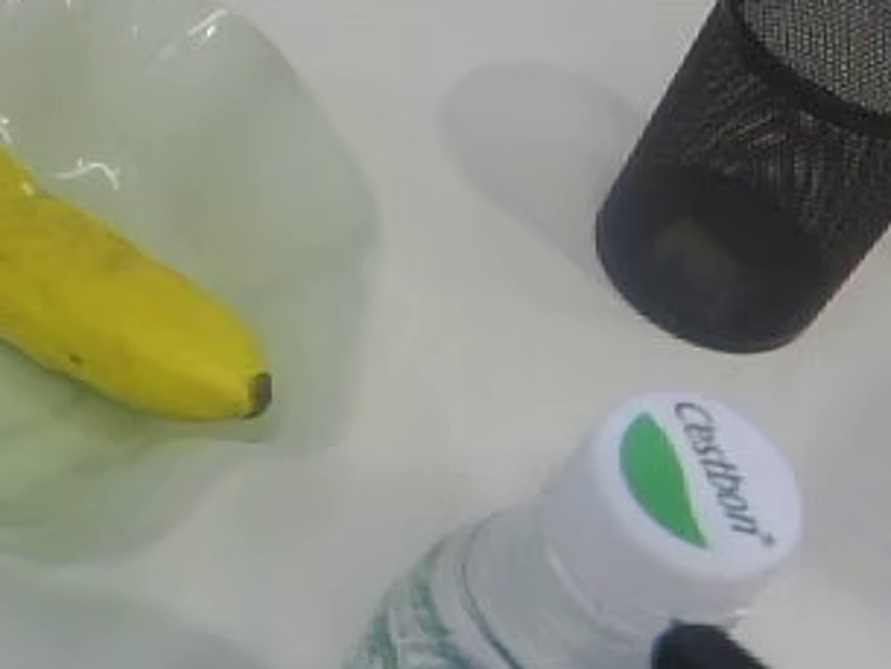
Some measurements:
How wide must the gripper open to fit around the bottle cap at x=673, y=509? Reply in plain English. The bottle cap at x=673, y=509 is roughly 3.4 cm across.
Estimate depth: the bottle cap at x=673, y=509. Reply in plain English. The range from the camera to the bottle cap at x=673, y=509 is 19.6 cm.
